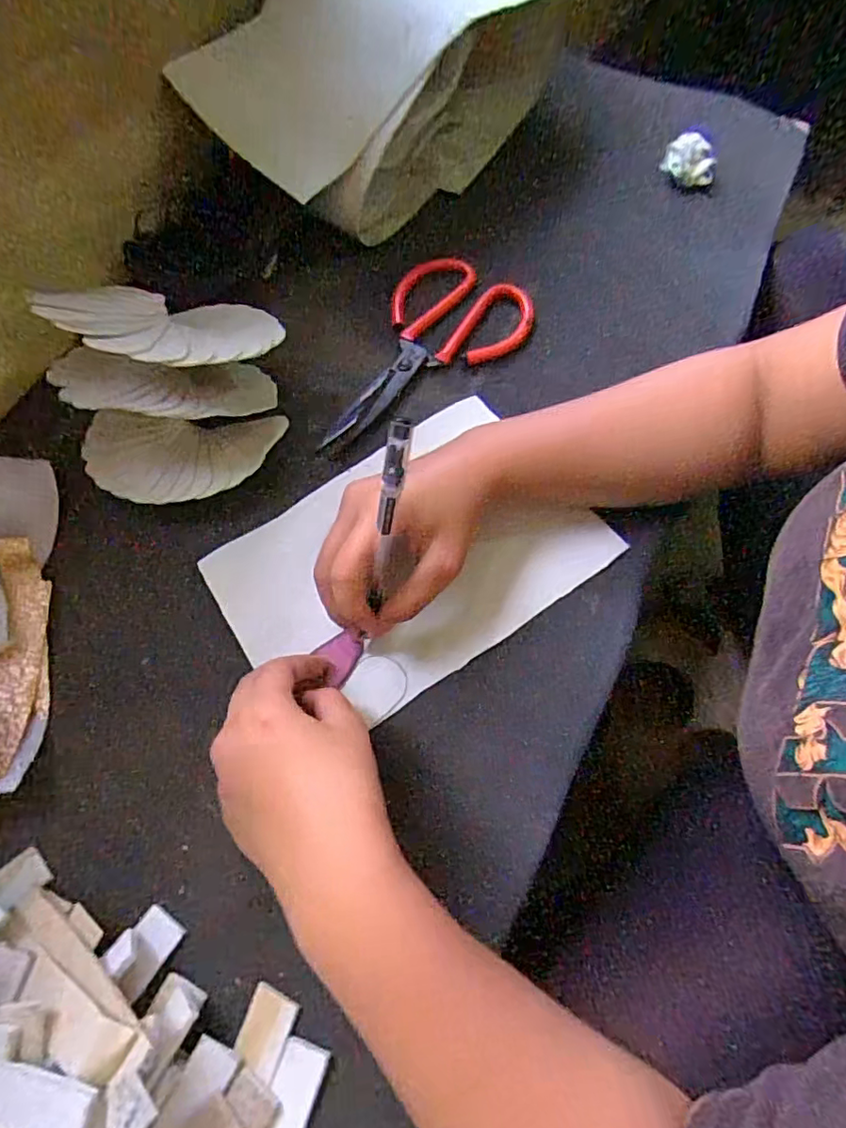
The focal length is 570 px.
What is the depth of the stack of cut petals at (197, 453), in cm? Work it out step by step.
Edges: (81, 453), (265, 460)
Real span ≈ 12.2 cm
Apparent span = sqrt((265 - 81)^2 + (460 - 453)^2) = 184 px
Depth = focal length * real span / apparent span = 570 * 12.2 / 184 = 37.8 cm
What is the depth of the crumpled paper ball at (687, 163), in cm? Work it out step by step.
Edges: (689, 130), (688, 190)
Real span ≈ 5.3 cm
Apparent span = sqrt((689 - 688)^2 + (190 - 130)^2) = 60 px
Depth = focal length * real span / apparent span = 570 * 5.3 / 60 = 50.4 cm
